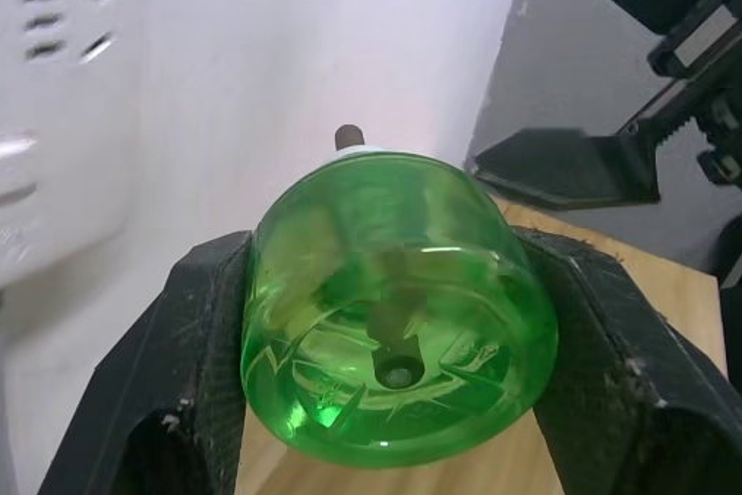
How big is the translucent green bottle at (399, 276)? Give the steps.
Real size ≈ 4.7 cm
Edges: (399, 154), (399, 464)
Size in the image = 464 - 154 = 310 px
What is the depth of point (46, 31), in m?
0.13
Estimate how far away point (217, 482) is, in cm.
6.7
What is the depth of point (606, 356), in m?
0.07
